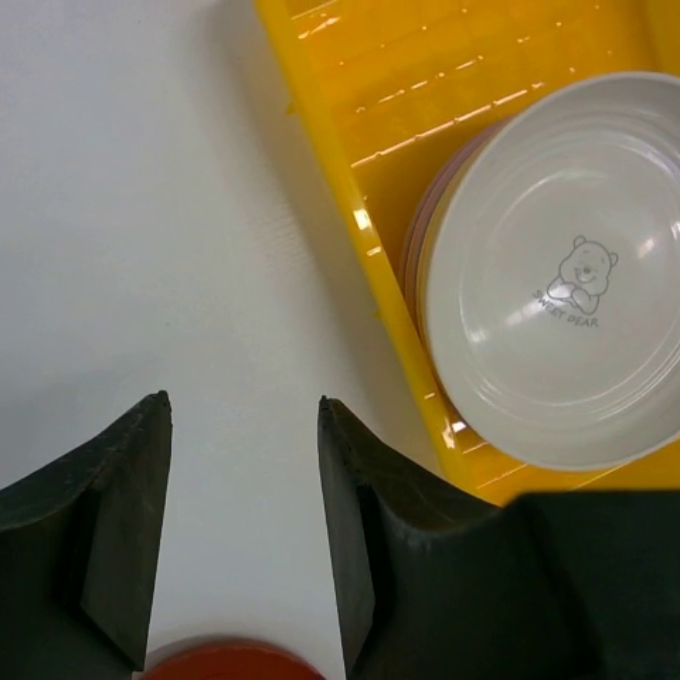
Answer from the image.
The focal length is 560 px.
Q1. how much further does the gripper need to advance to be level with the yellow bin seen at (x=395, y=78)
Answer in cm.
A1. 23.7 centimetres

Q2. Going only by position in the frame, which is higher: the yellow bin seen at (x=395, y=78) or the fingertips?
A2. The yellow bin seen at (x=395, y=78)

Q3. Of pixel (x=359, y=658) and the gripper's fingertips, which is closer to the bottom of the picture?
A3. Pixel (x=359, y=658)

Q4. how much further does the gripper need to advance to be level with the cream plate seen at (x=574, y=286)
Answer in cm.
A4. 12.6 centimetres

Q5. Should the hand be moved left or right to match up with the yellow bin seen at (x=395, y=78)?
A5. Right

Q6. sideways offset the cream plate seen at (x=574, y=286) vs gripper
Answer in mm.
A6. Right: 167 millimetres

